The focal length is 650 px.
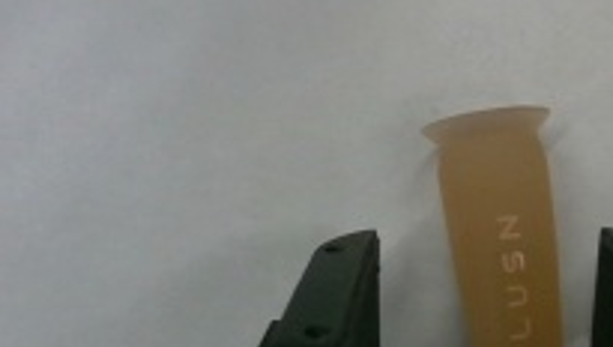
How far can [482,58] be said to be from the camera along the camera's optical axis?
11.7 cm

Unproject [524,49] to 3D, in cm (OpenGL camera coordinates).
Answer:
(4.0, 2.3, -11.6)

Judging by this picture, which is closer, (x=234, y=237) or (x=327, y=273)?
(x=327, y=273)

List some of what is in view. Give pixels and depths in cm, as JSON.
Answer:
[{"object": "tan spoon handle", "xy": [515, 327], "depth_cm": 9.5}, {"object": "white bench", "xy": [103, 103], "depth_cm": 13.0}]

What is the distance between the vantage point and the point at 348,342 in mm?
70

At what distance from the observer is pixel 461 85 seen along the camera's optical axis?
0.384 feet

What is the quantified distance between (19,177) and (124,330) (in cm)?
3.4

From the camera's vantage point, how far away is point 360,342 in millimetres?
76

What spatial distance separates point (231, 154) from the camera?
0.406 ft

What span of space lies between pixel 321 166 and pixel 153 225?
32 mm

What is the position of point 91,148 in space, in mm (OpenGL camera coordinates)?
(-38, 4, -129)

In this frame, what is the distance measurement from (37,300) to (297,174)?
52 millimetres

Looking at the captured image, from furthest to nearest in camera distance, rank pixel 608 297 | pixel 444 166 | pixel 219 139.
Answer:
pixel 219 139
pixel 444 166
pixel 608 297

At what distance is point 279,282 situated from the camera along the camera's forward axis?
11.9 cm

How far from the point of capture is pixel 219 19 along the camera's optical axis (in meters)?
0.128

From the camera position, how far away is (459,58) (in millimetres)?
118

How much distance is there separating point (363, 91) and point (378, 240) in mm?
28

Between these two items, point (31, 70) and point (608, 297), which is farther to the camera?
point (31, 70)
